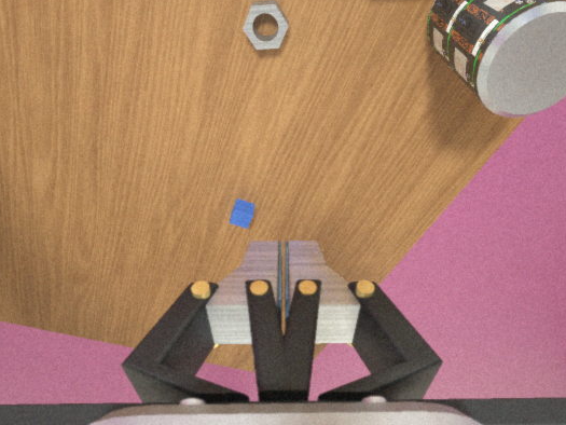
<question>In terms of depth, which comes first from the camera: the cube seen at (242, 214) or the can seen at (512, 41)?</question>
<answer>The can.</answer>
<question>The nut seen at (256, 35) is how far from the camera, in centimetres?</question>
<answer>31.5 cm.</answer>
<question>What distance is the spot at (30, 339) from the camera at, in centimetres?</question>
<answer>228.2 cm.</answer>
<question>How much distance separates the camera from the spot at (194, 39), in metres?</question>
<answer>0.332 m.</answer>
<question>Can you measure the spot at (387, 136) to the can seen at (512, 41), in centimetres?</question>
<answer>17.5 cm.</answer>
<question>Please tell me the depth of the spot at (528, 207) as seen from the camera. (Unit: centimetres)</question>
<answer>158.0 cm.</answer>
